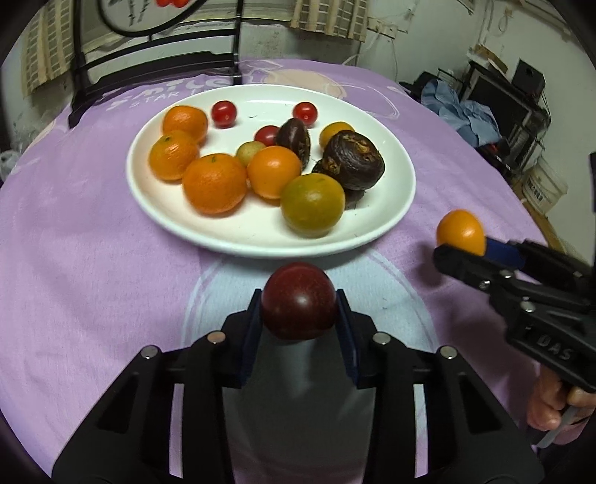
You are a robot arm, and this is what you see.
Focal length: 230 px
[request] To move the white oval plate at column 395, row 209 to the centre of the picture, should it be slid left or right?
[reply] left
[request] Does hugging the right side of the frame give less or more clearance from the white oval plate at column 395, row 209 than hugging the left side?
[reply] less
